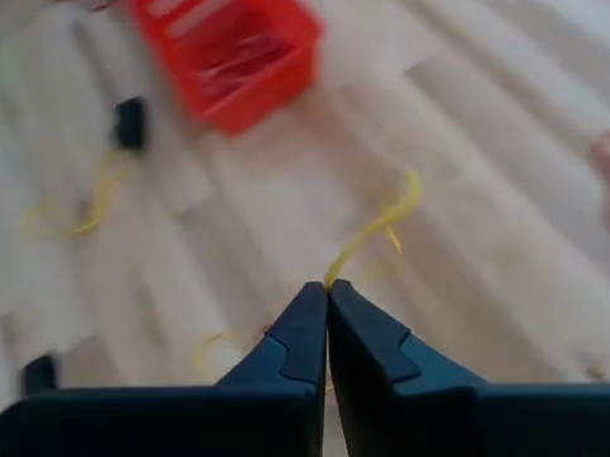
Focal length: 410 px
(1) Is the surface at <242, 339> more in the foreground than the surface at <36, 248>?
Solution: Yes.
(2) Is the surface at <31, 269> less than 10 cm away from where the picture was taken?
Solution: No.
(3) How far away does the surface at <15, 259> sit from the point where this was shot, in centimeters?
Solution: About 36.0 cm from the camera.
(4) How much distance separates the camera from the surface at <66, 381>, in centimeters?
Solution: 31.5 cm, roughly.
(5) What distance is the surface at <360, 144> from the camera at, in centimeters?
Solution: Approximately 32.2 cm.
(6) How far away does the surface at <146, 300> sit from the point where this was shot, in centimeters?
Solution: The camera is 32.2 cm from the surface at <146, 300>.
